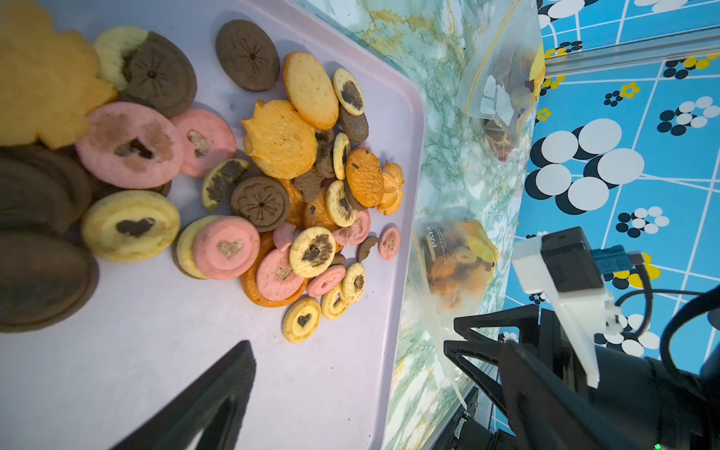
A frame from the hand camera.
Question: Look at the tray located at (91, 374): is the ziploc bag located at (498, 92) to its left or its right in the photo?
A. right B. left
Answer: A.

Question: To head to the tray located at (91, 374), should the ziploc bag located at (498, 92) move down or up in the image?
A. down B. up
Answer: A.

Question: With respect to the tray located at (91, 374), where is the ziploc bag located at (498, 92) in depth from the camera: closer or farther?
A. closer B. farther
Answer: B.

